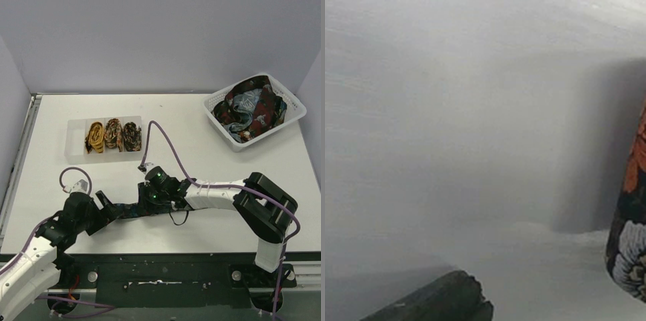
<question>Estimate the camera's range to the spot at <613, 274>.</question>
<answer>About 15.5 centimetres.</answer>
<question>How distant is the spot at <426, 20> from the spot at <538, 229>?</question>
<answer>They're about 5.3 centimetres apart.</answer>
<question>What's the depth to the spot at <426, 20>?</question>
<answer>Roughly 13.9 centimetres from the viewpoint.</answer>
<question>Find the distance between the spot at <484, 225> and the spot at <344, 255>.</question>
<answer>Just about 3.0 centimetres.</answer>
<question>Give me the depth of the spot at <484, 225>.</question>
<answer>I'd say 15.4 centimetres.</answer>
